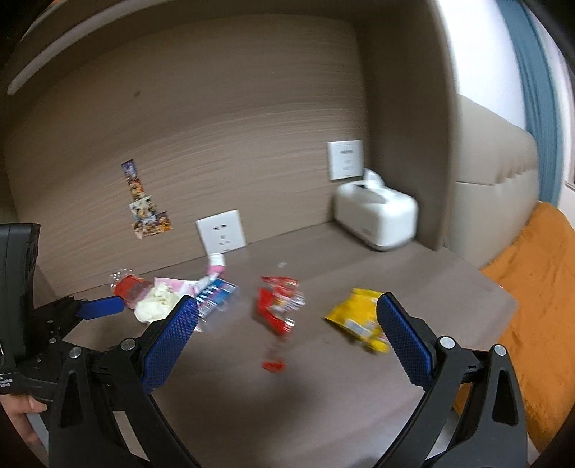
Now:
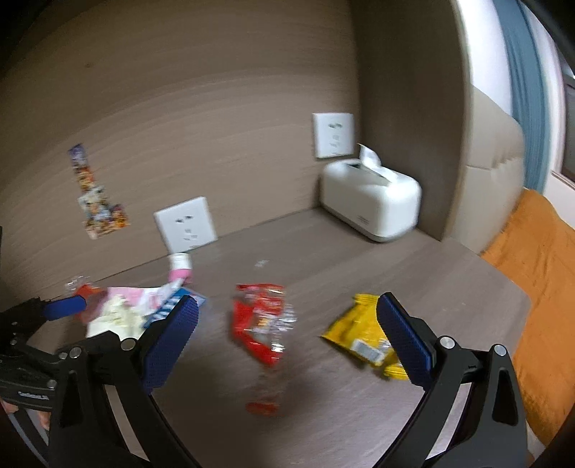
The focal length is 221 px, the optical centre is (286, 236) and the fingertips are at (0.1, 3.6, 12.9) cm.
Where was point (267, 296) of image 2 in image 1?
[284, 285]
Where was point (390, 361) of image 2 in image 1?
[374, 337]
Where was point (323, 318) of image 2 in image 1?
[326, 305]
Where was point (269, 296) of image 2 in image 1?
[286, 286]
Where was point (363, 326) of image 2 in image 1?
[356, 310]
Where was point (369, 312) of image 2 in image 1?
[362, 300]
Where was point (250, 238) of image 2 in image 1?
[273, 245]
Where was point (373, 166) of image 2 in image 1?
[374, 187]
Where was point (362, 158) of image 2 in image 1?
[366, 180]
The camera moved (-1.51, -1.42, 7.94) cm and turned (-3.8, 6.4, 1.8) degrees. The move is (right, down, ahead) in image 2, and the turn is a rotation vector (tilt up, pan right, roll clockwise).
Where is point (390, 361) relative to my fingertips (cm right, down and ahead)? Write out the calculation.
Same point in image 1: (374, 337)
Lens distortion: too large to triangulate
Depth by eye ≈ 16.0 cm
Right of the camera ≈ 9.4 cm
Down from the camera ≈ 11.2 cm
Offset = (right, down, depth) − fingertips = (9.4, 11.2, 16.0) − (0.1, 3.6, 12.9) = (9.3, 7.6, 3.1) cm
Is that point where the fingertips would close? no
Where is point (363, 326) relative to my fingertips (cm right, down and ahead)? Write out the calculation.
Same point in image 1: (356, 310)
Lens distortion: too large to triangulate
Depth by eye ≈ 18.9 cm
Right of the camera ≈ 7.4 cm
Down from the camera ≈ 8.5 cm
Offset = (right, down, depth) − fingertips = (7.4, 8.5, 18.9) − (0.1, 3.6, 12.9) = (7.3, 4.9, 6.0) cm
Is that point where the fingertips would close? no
